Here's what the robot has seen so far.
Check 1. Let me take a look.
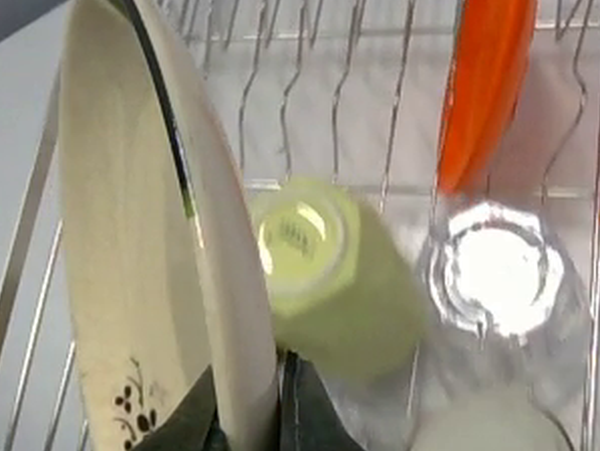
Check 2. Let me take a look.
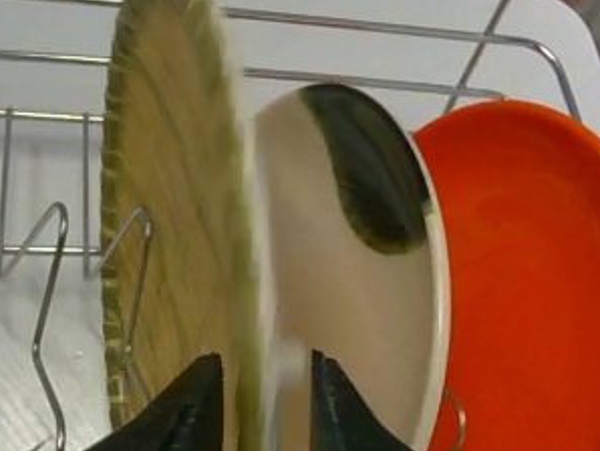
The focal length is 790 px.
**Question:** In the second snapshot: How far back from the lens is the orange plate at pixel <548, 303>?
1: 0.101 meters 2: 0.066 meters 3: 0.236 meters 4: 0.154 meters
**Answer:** 3

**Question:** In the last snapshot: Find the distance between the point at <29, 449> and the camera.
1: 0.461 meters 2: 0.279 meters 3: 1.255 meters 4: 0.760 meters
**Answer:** 2

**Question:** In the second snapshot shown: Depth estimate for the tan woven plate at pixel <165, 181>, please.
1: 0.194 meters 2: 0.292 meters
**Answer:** 1

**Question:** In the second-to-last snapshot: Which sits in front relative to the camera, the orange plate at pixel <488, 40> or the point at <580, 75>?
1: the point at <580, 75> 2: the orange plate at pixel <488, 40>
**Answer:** 2

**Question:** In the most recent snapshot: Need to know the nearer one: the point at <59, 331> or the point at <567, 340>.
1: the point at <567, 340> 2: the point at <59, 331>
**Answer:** 1

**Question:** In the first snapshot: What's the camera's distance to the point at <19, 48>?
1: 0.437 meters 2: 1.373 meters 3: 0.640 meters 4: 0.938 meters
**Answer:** 3

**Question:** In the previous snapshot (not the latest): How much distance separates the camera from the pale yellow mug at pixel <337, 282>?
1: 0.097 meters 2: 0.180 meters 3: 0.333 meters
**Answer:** 3

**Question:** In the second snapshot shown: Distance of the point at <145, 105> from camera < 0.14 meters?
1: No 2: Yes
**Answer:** 1

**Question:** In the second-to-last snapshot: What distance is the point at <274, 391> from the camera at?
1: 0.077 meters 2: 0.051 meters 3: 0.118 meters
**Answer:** 3

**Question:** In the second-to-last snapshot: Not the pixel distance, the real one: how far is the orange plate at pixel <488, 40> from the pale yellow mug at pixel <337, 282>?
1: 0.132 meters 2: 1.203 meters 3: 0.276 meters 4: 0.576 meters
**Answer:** 1

